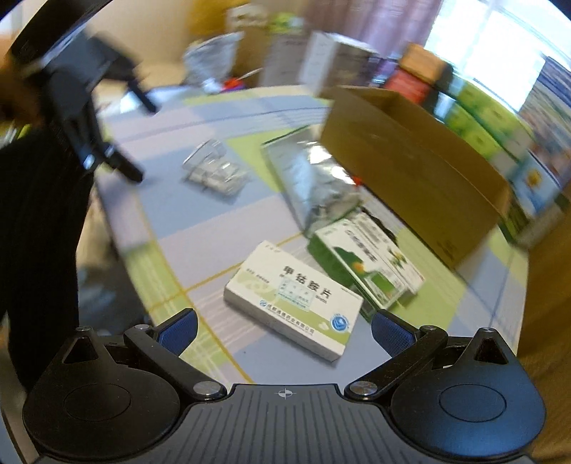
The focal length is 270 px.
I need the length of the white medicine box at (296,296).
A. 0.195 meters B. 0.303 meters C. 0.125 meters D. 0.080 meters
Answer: C. 0.125 meters
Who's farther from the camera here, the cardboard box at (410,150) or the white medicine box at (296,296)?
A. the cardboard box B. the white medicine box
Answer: A. the cardboard box
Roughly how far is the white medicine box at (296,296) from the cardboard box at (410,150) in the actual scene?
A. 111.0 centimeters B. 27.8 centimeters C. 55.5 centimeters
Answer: B. 27.8 centimeters
